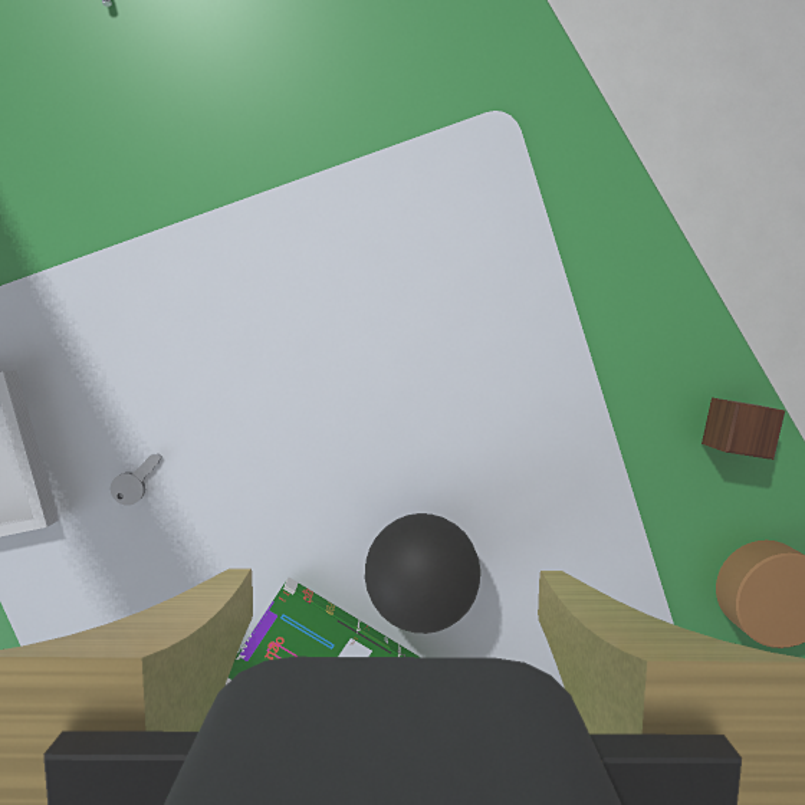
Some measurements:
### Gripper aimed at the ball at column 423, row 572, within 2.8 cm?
no

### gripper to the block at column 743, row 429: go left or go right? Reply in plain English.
I'd say right.

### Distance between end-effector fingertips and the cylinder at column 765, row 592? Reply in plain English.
It's 30.8 cm.

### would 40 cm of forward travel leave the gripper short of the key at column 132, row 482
no

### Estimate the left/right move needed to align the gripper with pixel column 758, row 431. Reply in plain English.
Roughly 20.9 cm right.

